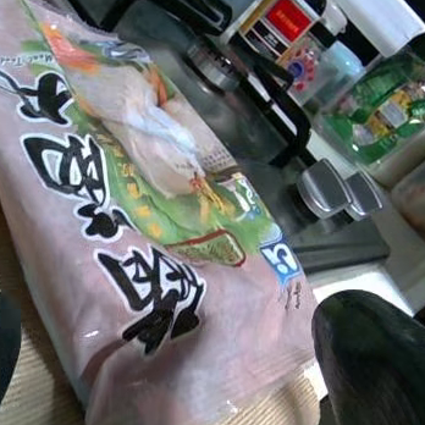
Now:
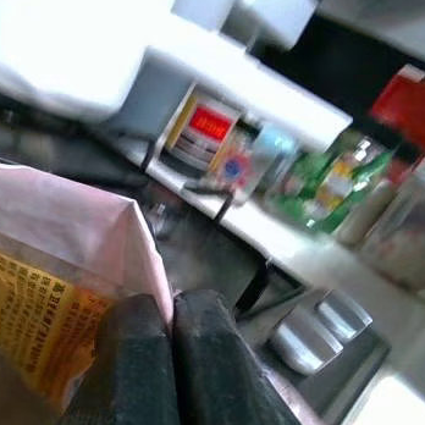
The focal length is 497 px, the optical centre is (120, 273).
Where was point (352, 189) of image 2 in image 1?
[403, 122]
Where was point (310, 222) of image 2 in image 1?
[353, 147]
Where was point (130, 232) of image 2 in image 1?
moved
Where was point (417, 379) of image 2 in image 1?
[404, 287]
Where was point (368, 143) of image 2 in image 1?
out of view
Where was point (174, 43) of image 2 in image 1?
out of view
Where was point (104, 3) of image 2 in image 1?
out of view
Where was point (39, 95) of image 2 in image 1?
out of view
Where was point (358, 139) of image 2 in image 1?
out of view
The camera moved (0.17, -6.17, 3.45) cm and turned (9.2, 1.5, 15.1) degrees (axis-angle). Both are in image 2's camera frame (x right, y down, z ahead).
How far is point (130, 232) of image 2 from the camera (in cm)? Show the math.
In image 1: it moved, so can't triangulate
Depth by eye ≈ 10.2 cm
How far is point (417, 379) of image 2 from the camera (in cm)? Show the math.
In image 1: (404, 287)
Lens distortion: small
Corrected for the turn = (404, 287) rotated by (-9.2, -1.5, -15.1) degrees = (393, 293)
Shift in y = 293 - 379 = -86 px
Pixels from centre = 293 - 273 = 20 px
Depth = (focal length × move down - pixels from centre × move ahead) / shift = (497 × (-6.17) - 20 × 3.45) / (-86) = (-3066.49 - 69) / (-86) = -3135.49 / (-86) = 36.5 cm
